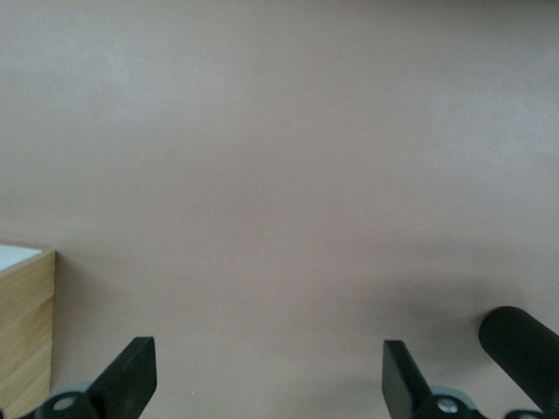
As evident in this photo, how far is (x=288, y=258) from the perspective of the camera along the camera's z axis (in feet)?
2.044

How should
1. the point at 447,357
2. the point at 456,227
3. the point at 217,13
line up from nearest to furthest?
the point at 217,13, the point at 456,227, the point at 447,357

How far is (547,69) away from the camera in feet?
1.857

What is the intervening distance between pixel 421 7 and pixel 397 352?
56.6cm

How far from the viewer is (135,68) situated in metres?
0.574

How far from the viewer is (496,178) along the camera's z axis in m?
0.597

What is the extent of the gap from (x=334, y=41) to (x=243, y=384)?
0.572 metres

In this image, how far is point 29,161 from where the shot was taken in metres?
0.599

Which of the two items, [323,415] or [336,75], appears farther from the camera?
[323,415]

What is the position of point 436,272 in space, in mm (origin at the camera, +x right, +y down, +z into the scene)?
(257, 103, 625)

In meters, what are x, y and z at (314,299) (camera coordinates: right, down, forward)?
(0.058, 0.147, 0.635)

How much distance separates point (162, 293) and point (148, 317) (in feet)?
0.160

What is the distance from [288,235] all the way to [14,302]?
390mm

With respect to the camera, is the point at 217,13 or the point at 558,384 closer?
the point at 558,384

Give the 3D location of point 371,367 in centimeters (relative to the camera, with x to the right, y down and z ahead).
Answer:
(15.8, 27.1, 65.7)

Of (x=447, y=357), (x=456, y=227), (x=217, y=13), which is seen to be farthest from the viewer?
(x=447, y=357)

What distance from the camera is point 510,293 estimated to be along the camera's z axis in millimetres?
631

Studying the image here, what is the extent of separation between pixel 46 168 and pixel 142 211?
0.154m

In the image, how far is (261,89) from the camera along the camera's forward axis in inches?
22.72

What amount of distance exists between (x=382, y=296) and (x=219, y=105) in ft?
1.308

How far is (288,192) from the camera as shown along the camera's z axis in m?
0.604

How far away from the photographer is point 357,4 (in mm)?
554

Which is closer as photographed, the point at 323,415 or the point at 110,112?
the point at 110,112
